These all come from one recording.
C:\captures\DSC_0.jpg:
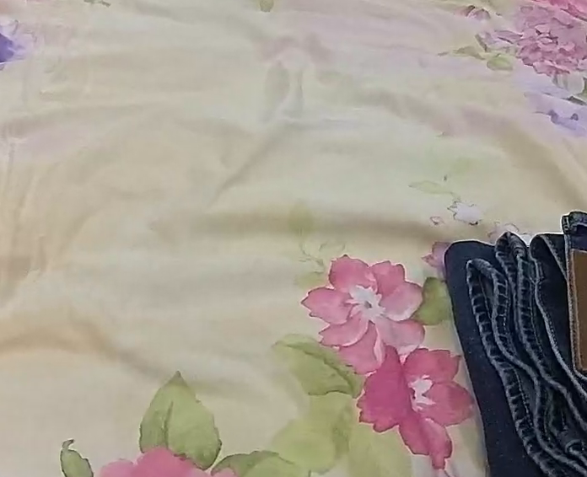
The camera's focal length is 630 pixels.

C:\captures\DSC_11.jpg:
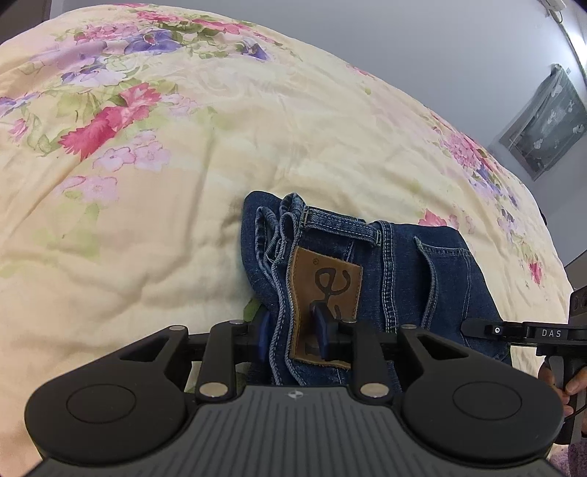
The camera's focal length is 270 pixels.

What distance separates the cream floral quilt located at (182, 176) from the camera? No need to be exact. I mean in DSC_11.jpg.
18 cm from the camera.
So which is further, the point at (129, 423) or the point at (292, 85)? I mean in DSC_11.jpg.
My answer is the point at (292, 85).
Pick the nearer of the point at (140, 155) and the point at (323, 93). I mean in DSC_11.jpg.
Pretty sure it's the point at (140, 155).
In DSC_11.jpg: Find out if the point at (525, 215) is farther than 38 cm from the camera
yes
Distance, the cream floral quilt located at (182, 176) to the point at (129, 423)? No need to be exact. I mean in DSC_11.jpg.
Around 17 cm, point to point.
